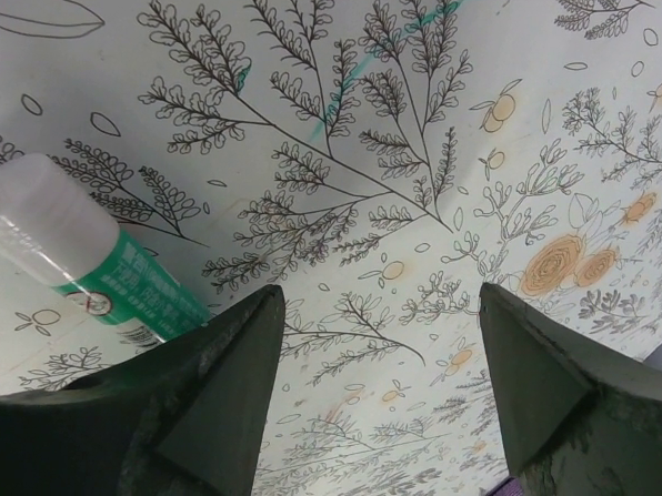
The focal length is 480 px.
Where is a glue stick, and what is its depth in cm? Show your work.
Position in the image: (27, 210)
Edges: (56, 291), (116, 222)
Size in the image = √((116 − 56)² + (291 − 222)²) = 91 px
Physical size ≈ 1.9 cm
Depth = focal length × physical size / size in the image = 480 × 1.9 / 91 = 10.0 cm
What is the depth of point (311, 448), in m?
0.24
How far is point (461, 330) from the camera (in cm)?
23.4
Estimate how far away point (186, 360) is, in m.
0.09
